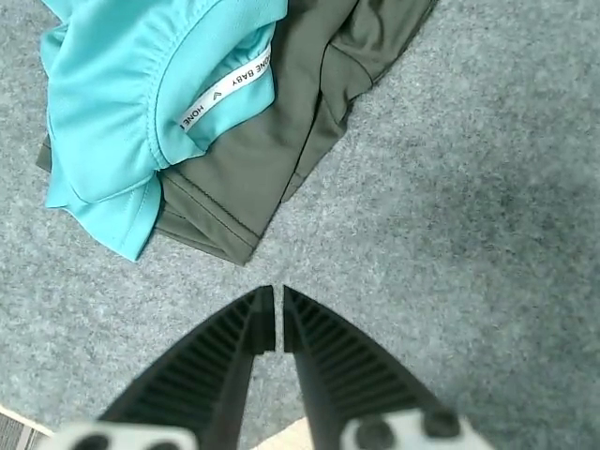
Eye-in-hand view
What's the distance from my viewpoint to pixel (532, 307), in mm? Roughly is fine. about 231 mm
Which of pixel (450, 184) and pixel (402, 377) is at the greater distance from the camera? pixel (450, 184)
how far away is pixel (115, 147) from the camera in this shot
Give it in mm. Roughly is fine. about 210 mm
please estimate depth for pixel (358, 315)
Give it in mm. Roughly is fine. about 240 mm
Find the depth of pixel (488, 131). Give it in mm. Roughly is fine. about 232 mm
